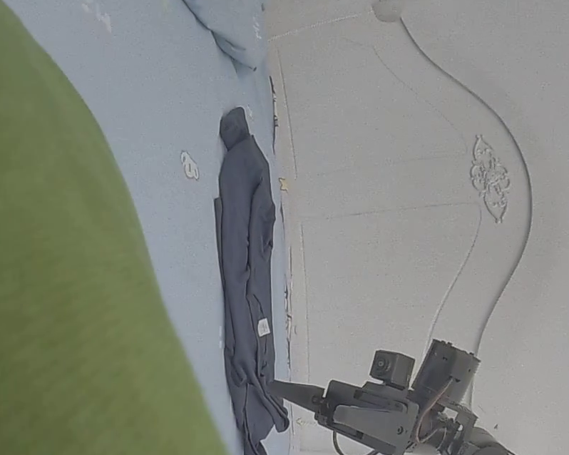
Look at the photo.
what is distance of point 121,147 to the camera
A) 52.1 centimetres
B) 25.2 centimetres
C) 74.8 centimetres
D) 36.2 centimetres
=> D) 36.2 centimetres
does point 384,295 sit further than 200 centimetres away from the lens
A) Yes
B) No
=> B) No
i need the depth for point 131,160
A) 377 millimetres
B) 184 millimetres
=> A) 377 millimetres
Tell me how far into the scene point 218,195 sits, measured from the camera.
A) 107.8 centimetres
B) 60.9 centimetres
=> B) 60.9 centimetres
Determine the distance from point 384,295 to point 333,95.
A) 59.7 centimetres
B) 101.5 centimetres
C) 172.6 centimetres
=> A) 59.7 centimetres
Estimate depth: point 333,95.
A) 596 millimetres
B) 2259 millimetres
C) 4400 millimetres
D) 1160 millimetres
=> D) 1160 millimetres
